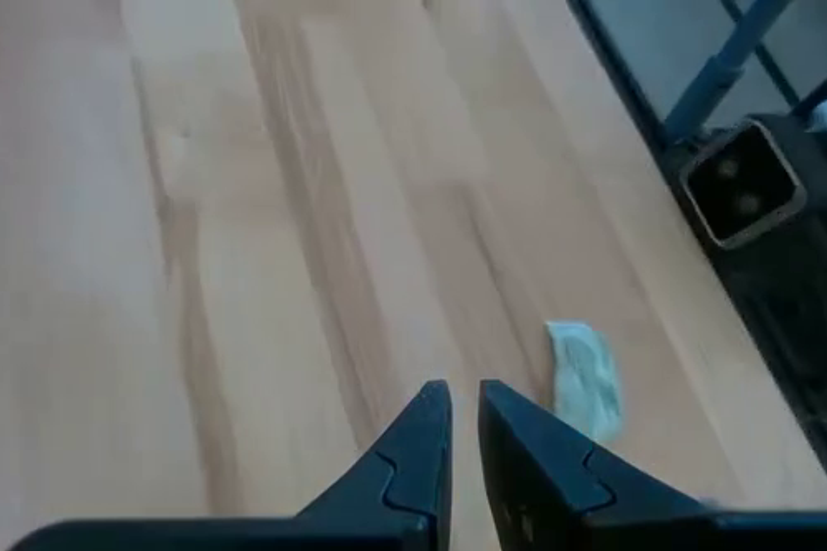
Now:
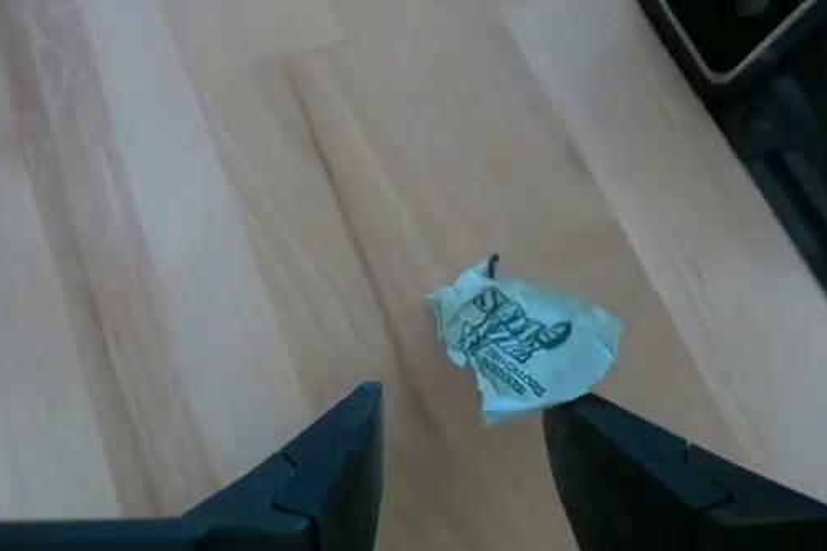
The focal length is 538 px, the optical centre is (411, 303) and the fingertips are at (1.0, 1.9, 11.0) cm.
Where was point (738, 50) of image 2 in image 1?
[732, 230]
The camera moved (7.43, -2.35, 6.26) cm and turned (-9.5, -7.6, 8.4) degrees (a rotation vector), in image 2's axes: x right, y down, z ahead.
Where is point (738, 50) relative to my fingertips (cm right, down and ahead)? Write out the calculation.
In image 1: (732, 230)
Lens distortion: small
Without the rotation = (732, 230) rotated by (9.5, 7.6, -8.4) degrees = (833, 65)
Parallax in x = 833 - 738 = 95 px
Pixels from centre = 833 - 411 = 422 px
Depth = (focal length * move right - pixels from centre * move ahead) / parallax = (538 * 7.43 - 422 * 6.26) / 95 = (3997.34 - 2641.72) / 95 = 1355.62 / 95 = 14.3 cm
Right of the camera = (x - centre x) * depth / focal length = (738 - 411) * 14.3 / 538 = 8.7 cm
Down from the camera = (y - centre y) * depth / focal length = (50 - 303) * 14.3 / 538 = -6.7 cm
From the fingertips = (right, down, depth) - fingertips = (8.7, -6.7, 14.3) - (1.0, 1.9, 11.0) = (7.7, -8.6, 3.3) cm
Between the fingers? no
